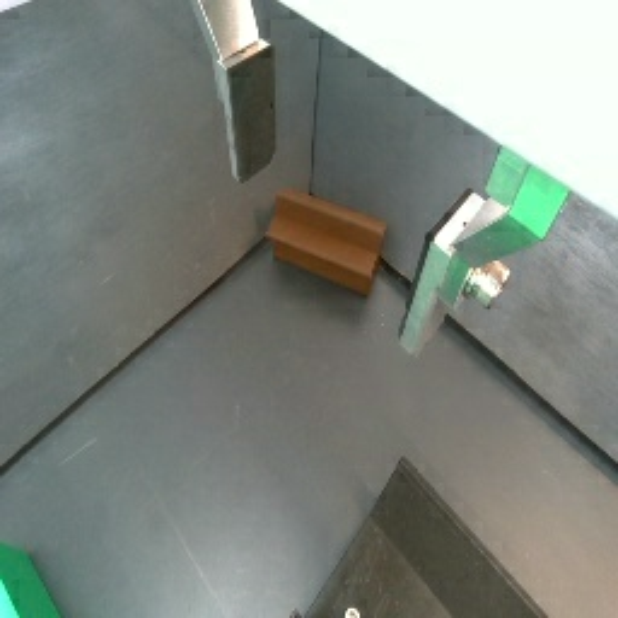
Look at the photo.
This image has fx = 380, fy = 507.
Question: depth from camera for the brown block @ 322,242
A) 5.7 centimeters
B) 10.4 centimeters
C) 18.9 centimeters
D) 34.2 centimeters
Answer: D)

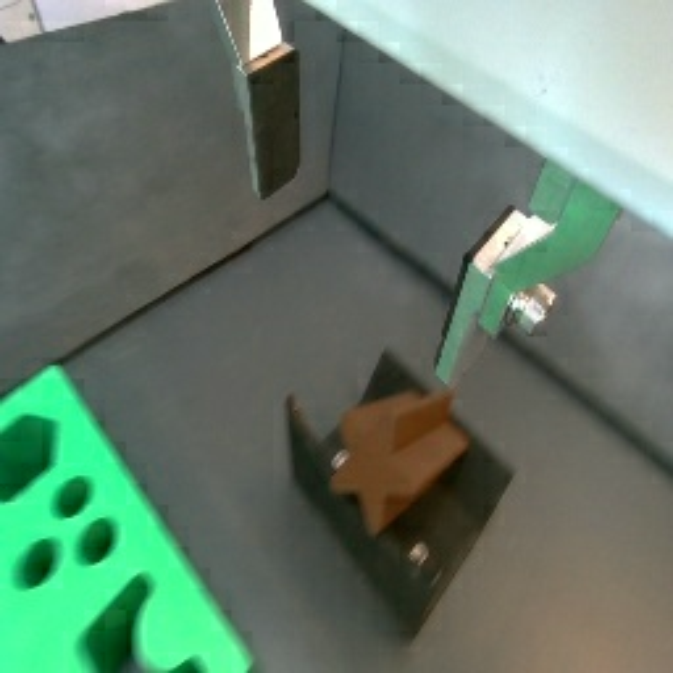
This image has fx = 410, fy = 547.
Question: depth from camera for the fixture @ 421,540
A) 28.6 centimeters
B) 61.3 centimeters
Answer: A)

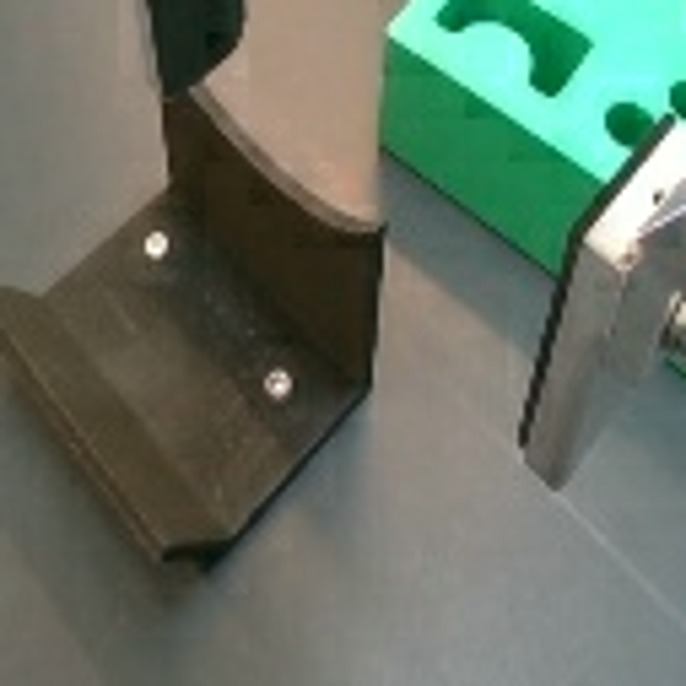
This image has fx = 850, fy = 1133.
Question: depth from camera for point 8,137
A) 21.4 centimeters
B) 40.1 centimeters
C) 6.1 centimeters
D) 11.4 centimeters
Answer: B)

